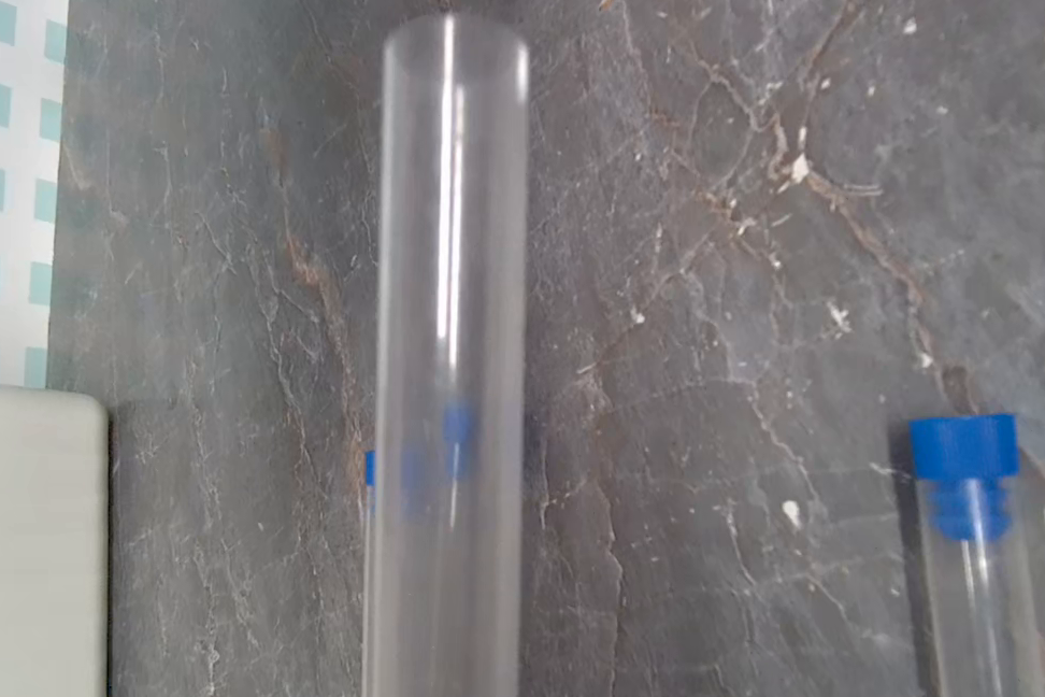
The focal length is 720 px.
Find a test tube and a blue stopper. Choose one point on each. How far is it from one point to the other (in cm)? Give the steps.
Test tube: at (982, 606), depth ≈ 13.3 cm
Blue stopper: at (968, 453), depth ≈ 12.6 cm
Offset across the image ≈ 2.8 cm
Depth offset = 13.3 - 12.6 = 0.7 cm
Straight-line distance = √(offset across the image² + depth offset²) = √(2.8² + 0.7²) = 2.9 cm
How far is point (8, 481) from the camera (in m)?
0.357
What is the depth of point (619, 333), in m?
0.190
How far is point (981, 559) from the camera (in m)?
0.134
